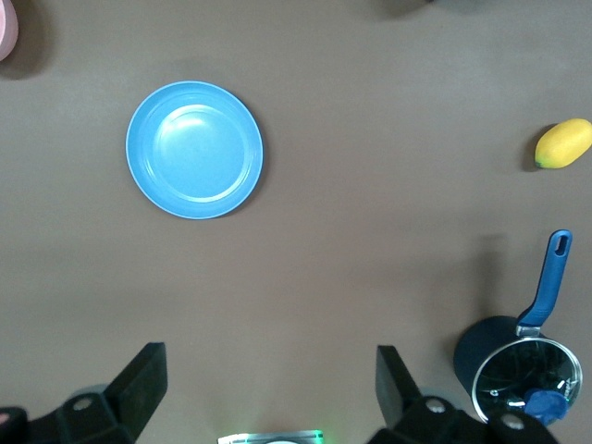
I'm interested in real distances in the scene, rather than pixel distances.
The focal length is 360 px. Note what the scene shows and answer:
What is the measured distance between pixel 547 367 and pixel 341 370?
32.9cm

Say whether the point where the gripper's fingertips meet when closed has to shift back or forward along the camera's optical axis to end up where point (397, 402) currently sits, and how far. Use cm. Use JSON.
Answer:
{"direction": "back", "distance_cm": 4.7}

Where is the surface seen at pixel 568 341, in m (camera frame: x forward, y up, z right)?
(0.632, -0.211, 0.481)

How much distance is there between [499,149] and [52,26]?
26.91 inches

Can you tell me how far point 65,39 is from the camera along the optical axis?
507 millimetres

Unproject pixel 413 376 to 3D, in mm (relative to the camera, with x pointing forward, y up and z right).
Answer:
(641, -276, 208)

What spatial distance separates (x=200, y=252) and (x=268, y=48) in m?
0.328

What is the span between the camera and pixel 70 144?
539 millimetres

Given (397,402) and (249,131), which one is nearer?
(397,402)

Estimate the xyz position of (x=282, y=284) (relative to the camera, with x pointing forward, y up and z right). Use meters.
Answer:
(0.596, -0.101, -0.026)

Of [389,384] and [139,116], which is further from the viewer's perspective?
[139,116]

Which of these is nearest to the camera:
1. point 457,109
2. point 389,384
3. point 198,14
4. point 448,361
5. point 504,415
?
point 504,415

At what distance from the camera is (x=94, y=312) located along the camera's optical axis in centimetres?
60.0

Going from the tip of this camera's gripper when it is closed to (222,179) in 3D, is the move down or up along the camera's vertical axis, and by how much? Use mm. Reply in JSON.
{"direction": "up", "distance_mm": 127}

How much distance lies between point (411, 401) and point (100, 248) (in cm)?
58.5

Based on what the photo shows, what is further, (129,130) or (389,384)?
(129,130)

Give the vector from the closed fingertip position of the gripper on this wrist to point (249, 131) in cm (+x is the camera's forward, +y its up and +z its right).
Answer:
(36.7, 19.6, -6.2)

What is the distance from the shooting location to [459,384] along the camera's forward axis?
64.7 centimetres

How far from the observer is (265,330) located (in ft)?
2.013

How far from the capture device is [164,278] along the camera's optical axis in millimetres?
589

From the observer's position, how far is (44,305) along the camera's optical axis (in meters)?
0.595

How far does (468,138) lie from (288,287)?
1.215ft

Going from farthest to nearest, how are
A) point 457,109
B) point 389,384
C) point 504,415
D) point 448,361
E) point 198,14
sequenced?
point 448,361 → point 457,109 → point 198,14 → point 389,384 → point 504,415

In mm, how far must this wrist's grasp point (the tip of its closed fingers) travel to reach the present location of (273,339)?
476

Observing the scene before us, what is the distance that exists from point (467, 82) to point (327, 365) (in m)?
0.514

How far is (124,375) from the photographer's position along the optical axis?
12.2 cm

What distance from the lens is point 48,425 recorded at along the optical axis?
4.00 inches
